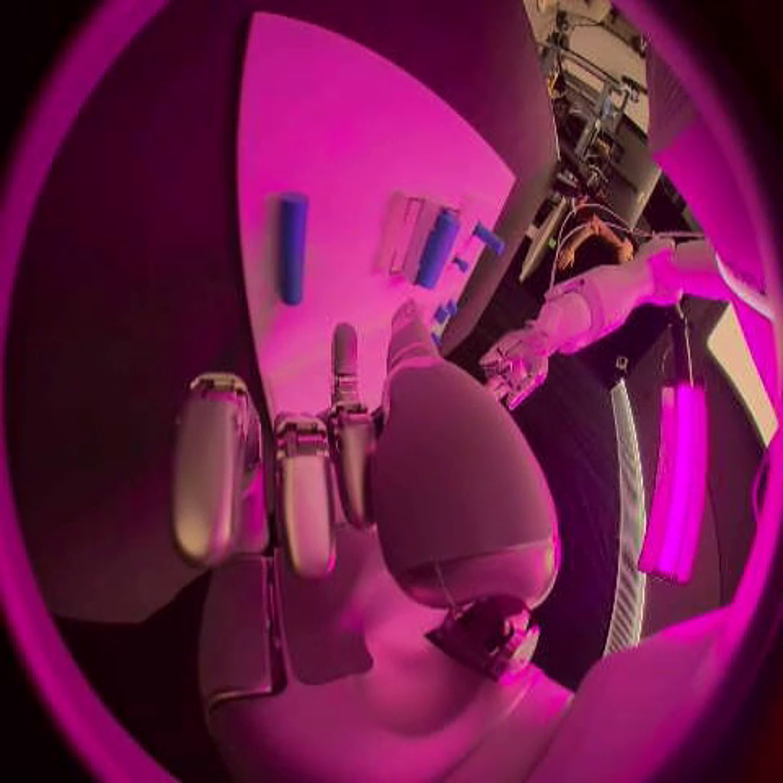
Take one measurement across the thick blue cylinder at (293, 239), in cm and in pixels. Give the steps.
Actual span ≈ 5.1 cm
Endpoints: (293, 194), (293, 304)
Span in the image = 304 − 194 = 110 px
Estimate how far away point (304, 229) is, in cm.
9.4
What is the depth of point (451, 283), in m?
0.315
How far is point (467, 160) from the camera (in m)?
0.162
